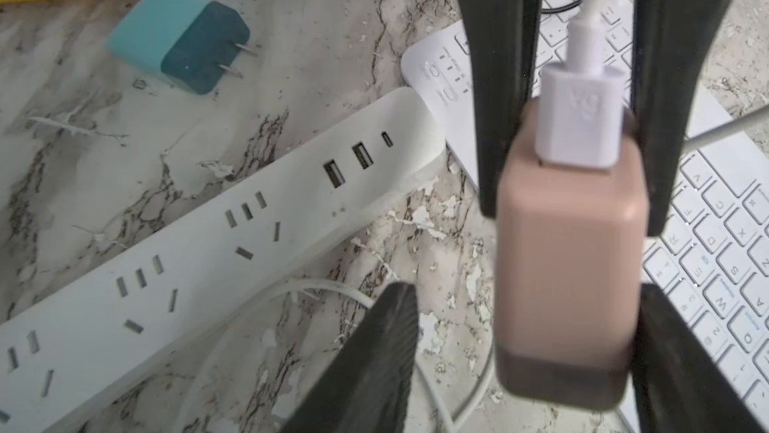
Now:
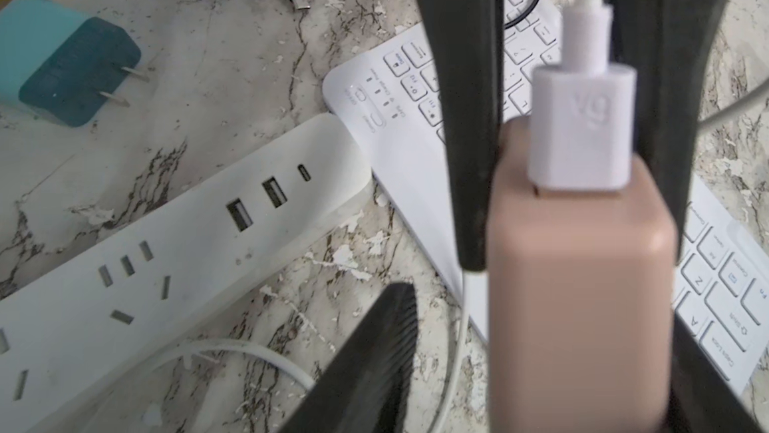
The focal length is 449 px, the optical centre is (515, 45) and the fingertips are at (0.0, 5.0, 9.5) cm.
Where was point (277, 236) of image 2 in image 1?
[365, 194]
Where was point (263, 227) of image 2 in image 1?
[353, 185]
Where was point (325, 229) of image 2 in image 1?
[405, 191]
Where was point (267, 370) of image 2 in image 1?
[358, 309]
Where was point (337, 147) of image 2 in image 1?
[415, 118]
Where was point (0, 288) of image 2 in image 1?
[153, 224]
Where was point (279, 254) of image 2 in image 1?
[367, 210]
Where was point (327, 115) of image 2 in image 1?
[405, 89]
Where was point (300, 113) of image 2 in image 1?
[382, 86]
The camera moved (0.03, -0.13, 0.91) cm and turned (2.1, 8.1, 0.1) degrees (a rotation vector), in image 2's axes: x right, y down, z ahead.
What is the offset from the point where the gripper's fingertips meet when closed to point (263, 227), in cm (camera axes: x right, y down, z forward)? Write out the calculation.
Match in image 1: (353, 185)
Lens distortion: small, but non-square pixels can throw off triangulation
Depth by eye: about 18.0 cm
Right of the camera: about -10.1 cm
Down from the camera: about 6.8 cm
Offset = (right, down, depth) - fingertips = (-10.1, 6.8, 18.0) - (0.0, 5.0, 9.5) = (-10.1, 1.8, 8.5) cm
Would the fingertips close on that exact spot? no
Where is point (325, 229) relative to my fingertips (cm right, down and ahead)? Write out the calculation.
Match in image 1: (405, 191)
Lens distortion: small, but non-square pixels can throw off triangulation
Depth by eye: about 20.0 cm
Right of the camera: about -8.5 cm
Down from the camera: about 7.7 cm
Offset = (right, down, depth) - fingertips = (-8.5, 7.7, 20.0) - (0.0, 5.0, 9.5) = (-8.5, 2.7, 10.5) cm
Would the fingertips close on that exact spot? no
